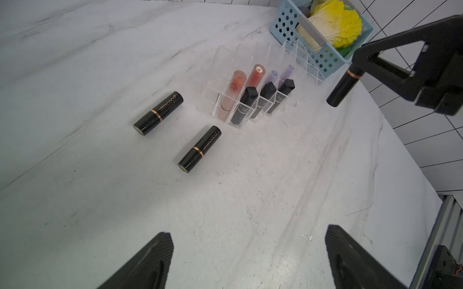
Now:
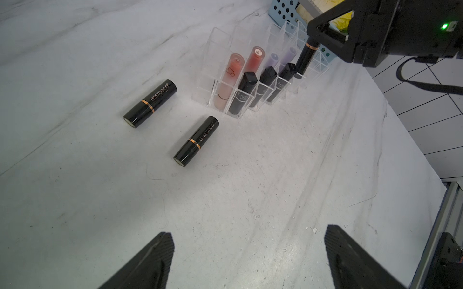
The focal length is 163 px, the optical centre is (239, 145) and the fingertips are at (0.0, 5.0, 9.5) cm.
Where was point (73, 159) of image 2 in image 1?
[86, 162]
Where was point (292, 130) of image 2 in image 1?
[290, 141]
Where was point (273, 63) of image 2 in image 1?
[272, 79]
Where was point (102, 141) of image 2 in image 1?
[113, 147]
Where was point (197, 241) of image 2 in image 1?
[198, 244]
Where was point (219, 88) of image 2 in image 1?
[223, 101]
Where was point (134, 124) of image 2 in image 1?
[143, 131]
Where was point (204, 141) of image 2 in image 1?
[207, 149]
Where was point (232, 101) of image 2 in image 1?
[234, 113]
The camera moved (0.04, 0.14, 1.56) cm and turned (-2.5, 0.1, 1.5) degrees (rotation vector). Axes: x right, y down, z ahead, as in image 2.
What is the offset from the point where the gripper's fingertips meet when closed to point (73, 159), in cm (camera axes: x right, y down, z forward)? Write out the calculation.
In image 1: (86, 162)
Lens distortion: small
With the camera's turn undone = (86, 162) rotated by (2.5, -0.1, -1.5) degrees = (87, 159)
Parallax in x = 87 - 73 = 14 px
Pixels from centre = 87 - 239 = -152 px
Depth = (focal length * move right - pixels from centre * move ahead) / parallax = (163 * 0.04 - (-152) * 1.56) / 14 = (6.52 - (-237.12)) / 14 = 243.64 / 14 = 17.4 cm
Right of the camera ~ -17.9 cm
Down from the camera ~ 1.4 cm
From the fingertips = (right, down, depth) - fingertips = (-17.9, 1.4, 17.4) - (0.0, 5.0, 9.5) = (-17.9, -3.6, 7.9) cm
Is that point where the fingertips would close? no
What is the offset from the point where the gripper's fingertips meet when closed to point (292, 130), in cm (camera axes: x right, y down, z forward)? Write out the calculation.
In image 1: (290, 141)
Lens distortion: small
With the camera's turn undone = (290, 141) rotated by (2.5, -0.1, -1.5) degrees = (290, 133)
Parallax in y = 133 - 130 = 3 px, too small to triangulate
Depth ~ 31.4 cm
Right of the camera ~ 10.2 cm
Down from the camera ~ -2.6 cm
From the fingertips = (right, down, depth) - fingertips = (10.2, -2.6, 31.4) - (0.0, 5.0, 9.5) = (10.2, -7.6, 21.9) cm
Is that point where the fingertips would close? no
